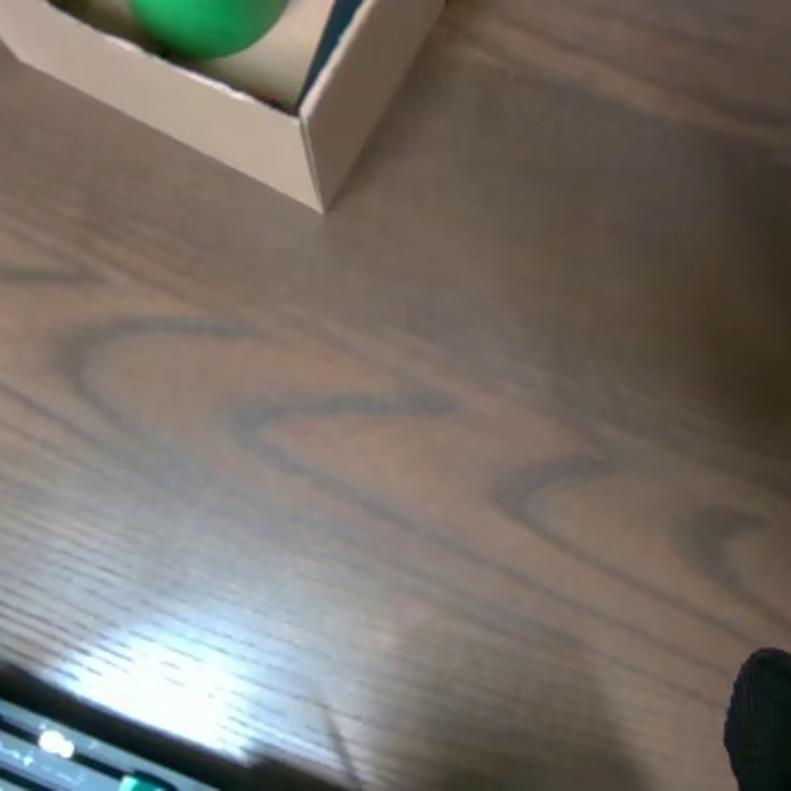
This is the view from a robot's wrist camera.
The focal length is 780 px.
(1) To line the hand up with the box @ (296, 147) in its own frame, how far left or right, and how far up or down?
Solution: Left by 1.1 in; up by 1.7 in.
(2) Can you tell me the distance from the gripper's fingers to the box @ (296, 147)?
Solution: About 11.4 in.
